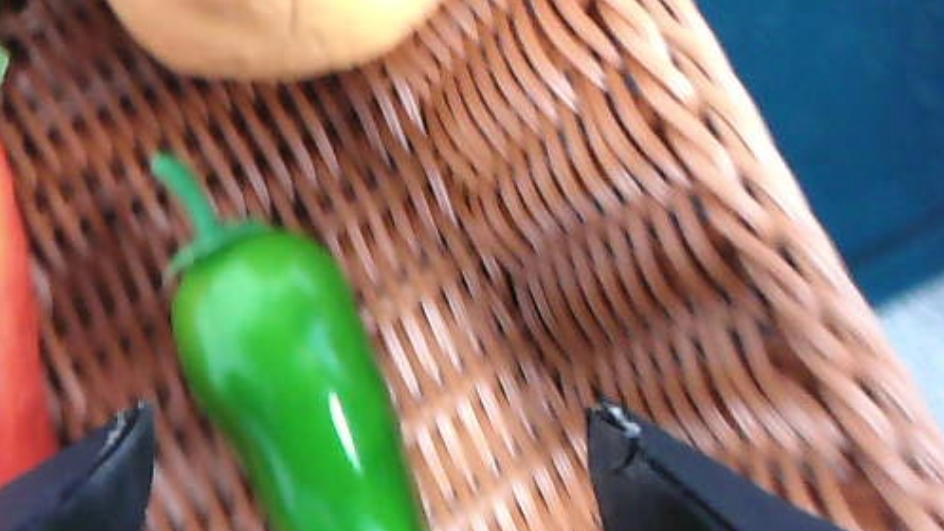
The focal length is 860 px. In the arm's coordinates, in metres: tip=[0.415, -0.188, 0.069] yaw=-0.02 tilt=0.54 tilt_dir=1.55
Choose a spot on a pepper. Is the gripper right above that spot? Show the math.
Pepper: at (306, 465)
Going straight down, the gripper lands at: (374, 429)
Gap right in the image ≈ -0.012 m
Gap up in the image ≈ -0.006 m
Image right, in the arm's axes = (cos(yaw), sin(yaw)) = (cos(-0.02), sin(-0.02)) = (1.000, -0.020)
Image up, in the arm's axes = (-sin(yaw), cos(yaw)) = (0.020, 1.000)
Move = gap right × image right + gap up × image up = -0.012 × (1.000, -0.020) + (-0.006) × (0.020, 1.000) = (-0.012, -0.006) m
Target = tip + move = (0.415, -0.188) + (-0.012, -0.006) = (0.403, -0.194) m
Length of the move = √((-0.012)² + (-0.006)²) = 0.013 m
Lined up (within 0.02 m)? 0.013 < 0.02, so yes
